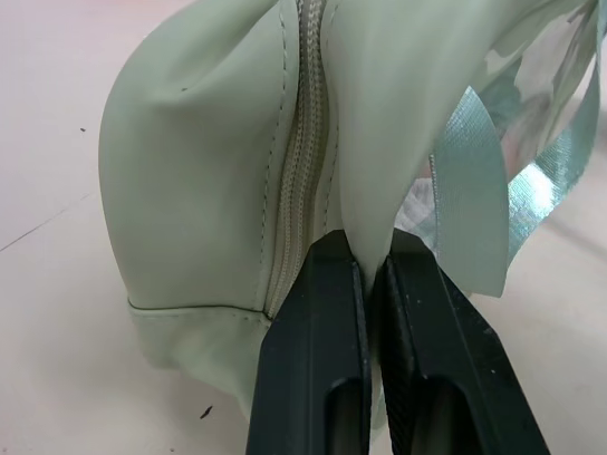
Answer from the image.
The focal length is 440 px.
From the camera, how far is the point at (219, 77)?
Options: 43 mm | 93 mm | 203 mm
93 mm
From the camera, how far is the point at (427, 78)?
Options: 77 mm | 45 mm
77 mm
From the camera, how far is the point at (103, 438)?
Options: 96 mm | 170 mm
170 mm
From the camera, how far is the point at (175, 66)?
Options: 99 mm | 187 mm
99 mm
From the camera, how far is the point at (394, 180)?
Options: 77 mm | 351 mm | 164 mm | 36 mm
77 mm
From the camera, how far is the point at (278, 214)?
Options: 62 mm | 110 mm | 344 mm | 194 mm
110 mm
